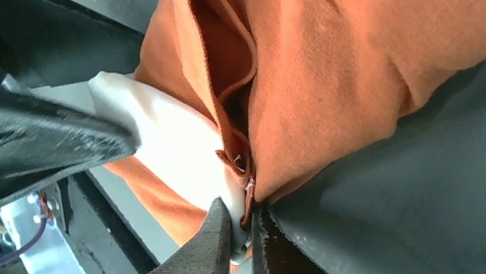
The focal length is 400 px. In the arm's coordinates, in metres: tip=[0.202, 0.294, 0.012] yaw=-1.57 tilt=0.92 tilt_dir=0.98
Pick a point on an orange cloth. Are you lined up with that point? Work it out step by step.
Orange cloth: pixel (309, 23)
Where the gripper would land if it went straight down: (258, 200)
Error right in the image ≈ 0.033 m
Error up in the image ≈ 0.069 m
Image right, in the arm's axes = (cos(yaw), sin(yaw)) = (cos(-1.57), sin(-1.57)) = (0.001, -1.000)
Image up, in the arm's axes = (-sin(yaw), cos(yaw)) = (1.000, 0.001)
Move = error right × image right + error up × image up = 0.033 × (0.001, -1.000) + 0.069 × (1.000, 0.001) = (0.069, -0.033) m
New position = tip + move = (0.202, 0.294) + (0.069, -0.033) = (0.271, 0.261) m
Distance to move = √(0.069² + (-0.033)²) = 0.076 m
Lined up (within 0.02 m)? 0.076 ≥ 0.02, so no
